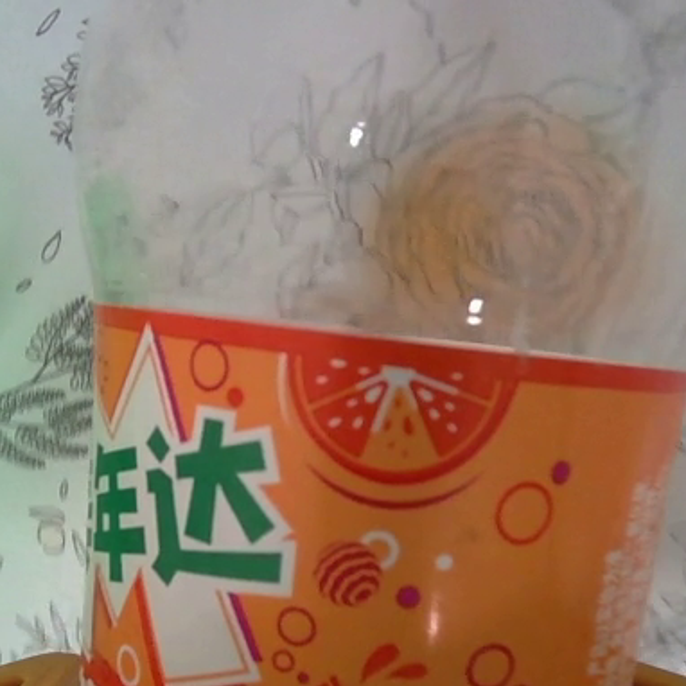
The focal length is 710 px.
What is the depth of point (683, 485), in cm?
10.7
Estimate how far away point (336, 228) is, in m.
0.115
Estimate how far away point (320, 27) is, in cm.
11.2
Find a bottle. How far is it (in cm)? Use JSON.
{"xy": [413, 243], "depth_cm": 11.2}
